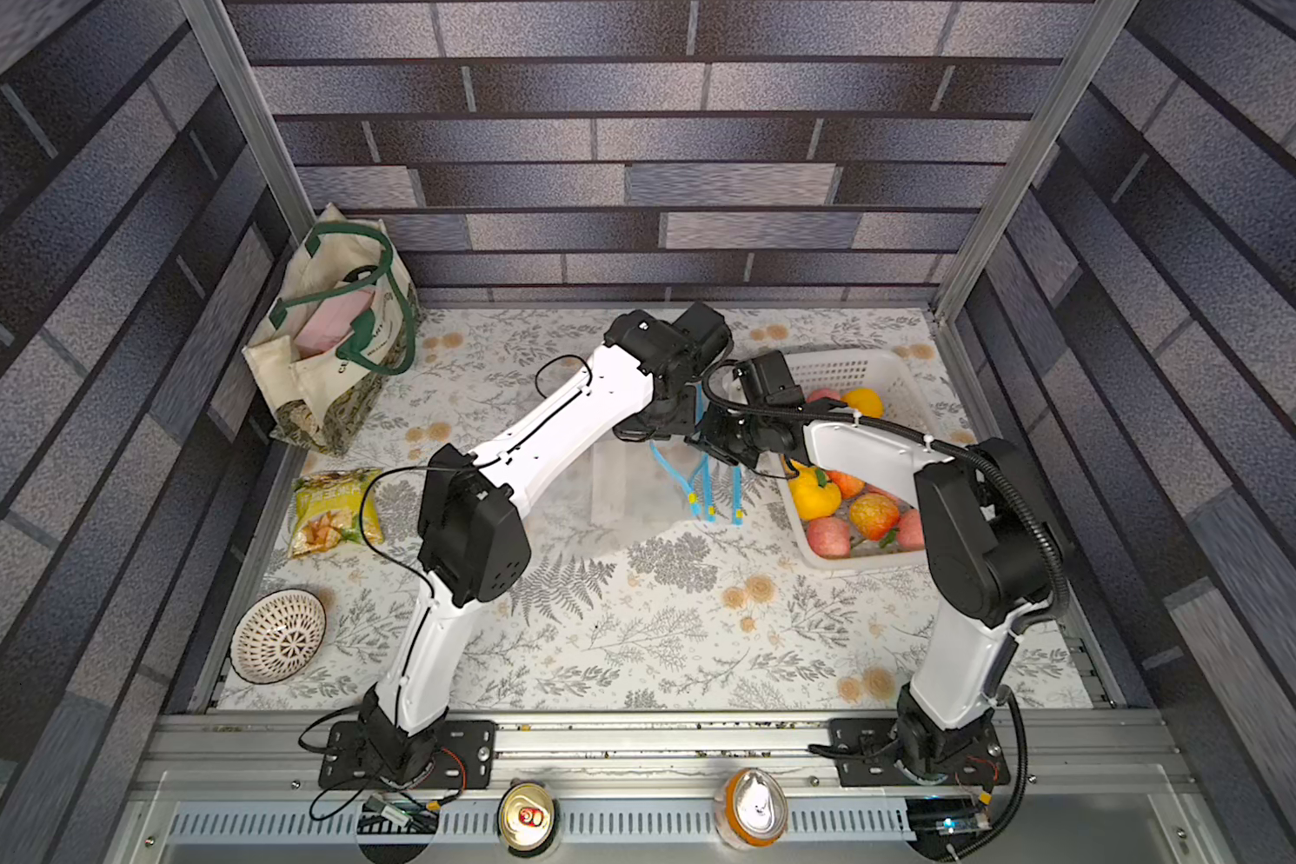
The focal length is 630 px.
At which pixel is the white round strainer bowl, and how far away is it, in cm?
(278, 634), 83.1 cm
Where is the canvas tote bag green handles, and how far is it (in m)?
(345, 326), 0.921 m
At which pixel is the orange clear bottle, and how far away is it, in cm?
(752, 810), 62.5 cm
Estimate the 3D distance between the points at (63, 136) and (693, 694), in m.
0.935
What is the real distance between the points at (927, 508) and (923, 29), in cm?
71.2
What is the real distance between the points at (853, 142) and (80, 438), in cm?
109.9
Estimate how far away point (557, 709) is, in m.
0.791
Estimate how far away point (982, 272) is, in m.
1.172
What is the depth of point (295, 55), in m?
0.898
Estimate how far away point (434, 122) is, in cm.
98.1
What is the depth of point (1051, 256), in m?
0.976
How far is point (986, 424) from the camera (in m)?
1.121
